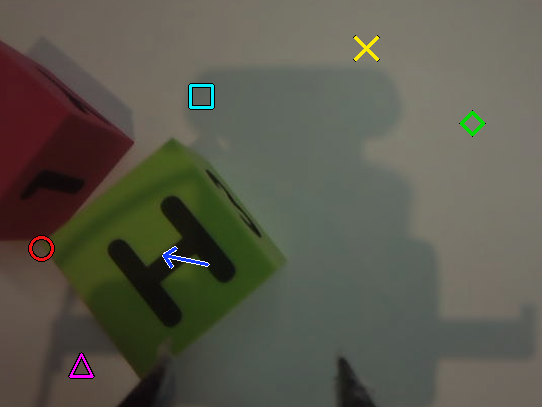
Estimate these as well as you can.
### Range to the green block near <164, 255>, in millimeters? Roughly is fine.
140 mm

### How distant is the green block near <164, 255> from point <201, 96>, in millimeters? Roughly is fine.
80 mm

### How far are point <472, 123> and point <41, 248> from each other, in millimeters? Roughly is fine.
182 mm

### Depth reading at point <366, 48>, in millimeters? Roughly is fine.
188 mm

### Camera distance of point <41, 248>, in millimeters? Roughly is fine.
195 mm

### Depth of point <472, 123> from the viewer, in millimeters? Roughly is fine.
183 mm

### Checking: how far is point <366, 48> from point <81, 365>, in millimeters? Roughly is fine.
172 mm

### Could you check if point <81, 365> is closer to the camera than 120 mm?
no

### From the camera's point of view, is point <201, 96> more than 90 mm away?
yes

